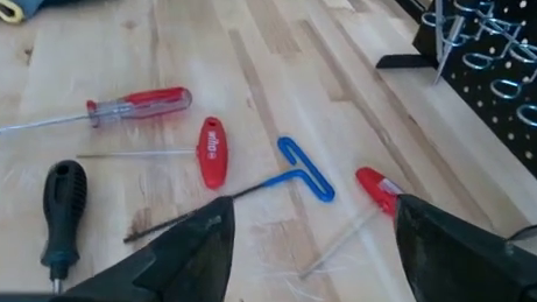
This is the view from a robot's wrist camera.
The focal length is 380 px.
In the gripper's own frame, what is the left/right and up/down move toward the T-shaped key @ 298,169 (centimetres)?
0.7 cm right, 8.2 cm down
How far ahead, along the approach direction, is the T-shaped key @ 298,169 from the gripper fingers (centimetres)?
About 21.7 cm
